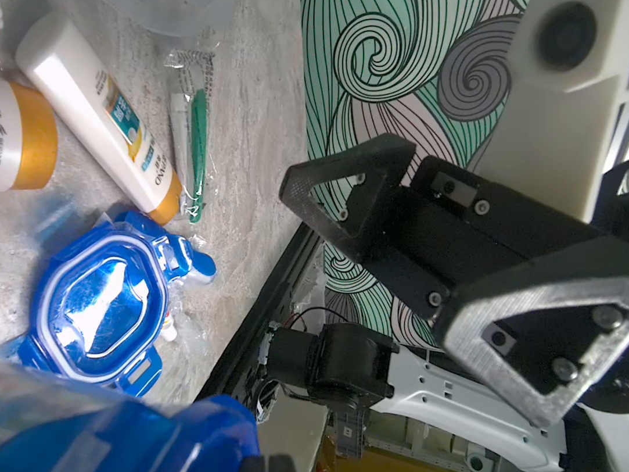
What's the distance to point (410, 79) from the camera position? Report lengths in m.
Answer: I'd estimate 0.608m.
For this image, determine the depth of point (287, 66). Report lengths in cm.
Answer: Roughly 48.3cm from the viewpoint.
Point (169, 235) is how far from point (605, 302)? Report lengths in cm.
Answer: It comes to 22.1cm.
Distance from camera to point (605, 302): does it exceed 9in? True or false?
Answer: False
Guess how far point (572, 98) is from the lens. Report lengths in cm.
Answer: The camera is 16.7cm from point (572, 98).
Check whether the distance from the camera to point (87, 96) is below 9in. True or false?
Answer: True
